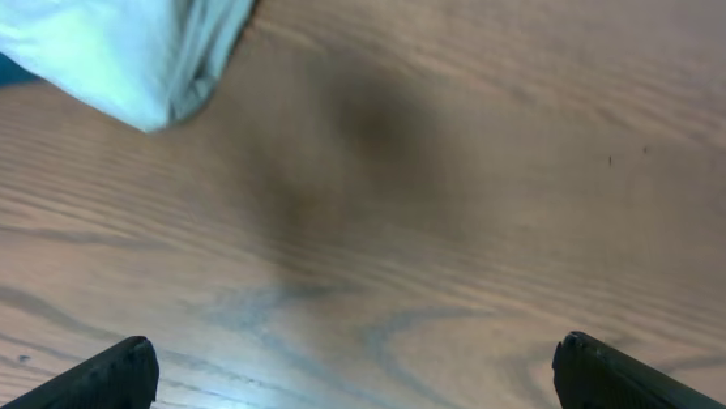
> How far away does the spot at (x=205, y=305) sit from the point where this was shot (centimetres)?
29.0
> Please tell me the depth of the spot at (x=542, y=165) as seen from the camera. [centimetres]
35.2
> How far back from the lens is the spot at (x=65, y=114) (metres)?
0.307
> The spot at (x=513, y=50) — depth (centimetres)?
37.6
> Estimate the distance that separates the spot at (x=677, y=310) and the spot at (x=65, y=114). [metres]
0.495
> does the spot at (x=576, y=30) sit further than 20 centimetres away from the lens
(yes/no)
Yes
